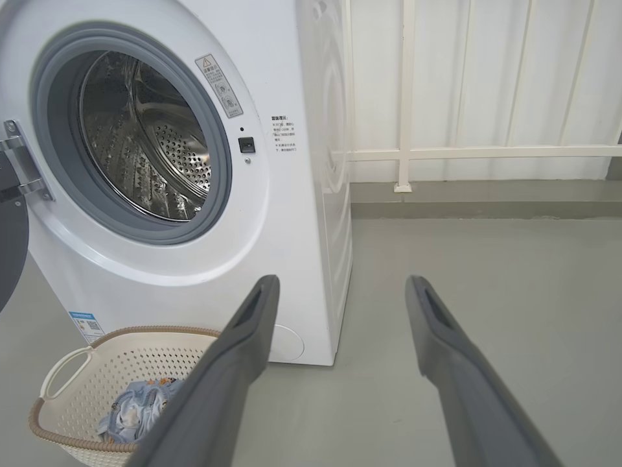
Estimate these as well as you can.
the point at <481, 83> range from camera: 1.040 m.
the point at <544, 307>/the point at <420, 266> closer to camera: The point at <544, 307>.
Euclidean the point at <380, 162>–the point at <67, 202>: 1.000 m.
